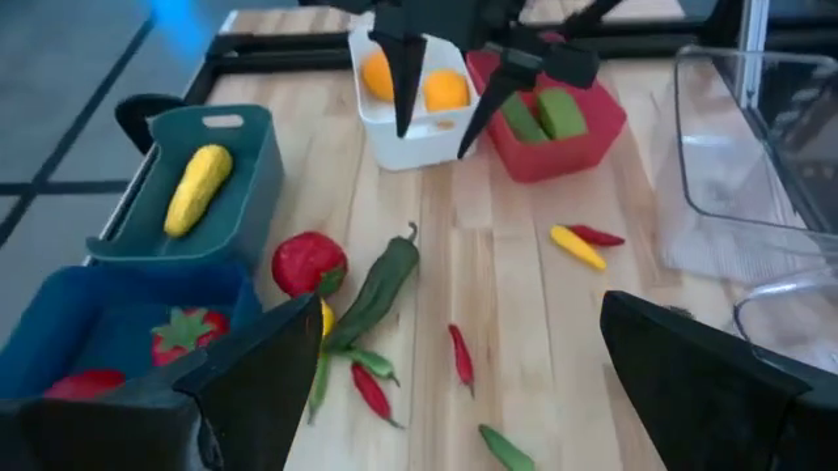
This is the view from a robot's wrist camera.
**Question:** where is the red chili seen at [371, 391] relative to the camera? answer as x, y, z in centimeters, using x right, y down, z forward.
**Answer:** -4.4, 12.7, 35.4

